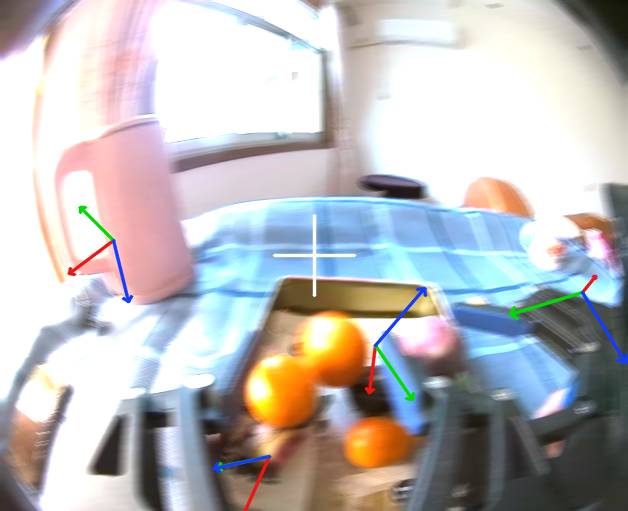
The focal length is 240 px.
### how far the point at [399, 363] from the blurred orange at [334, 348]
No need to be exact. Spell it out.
five centimetres

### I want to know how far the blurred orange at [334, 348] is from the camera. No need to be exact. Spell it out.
thirteen centimetres

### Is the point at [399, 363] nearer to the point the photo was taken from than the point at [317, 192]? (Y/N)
Y

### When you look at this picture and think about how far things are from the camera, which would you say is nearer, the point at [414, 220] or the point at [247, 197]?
the point at [414, 220]

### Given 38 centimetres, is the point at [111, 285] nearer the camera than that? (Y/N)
Y

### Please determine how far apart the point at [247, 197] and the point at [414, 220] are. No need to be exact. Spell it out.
one hundred twenty-three centimetres

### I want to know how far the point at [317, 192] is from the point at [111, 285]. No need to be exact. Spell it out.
two hundred twelve centimetres

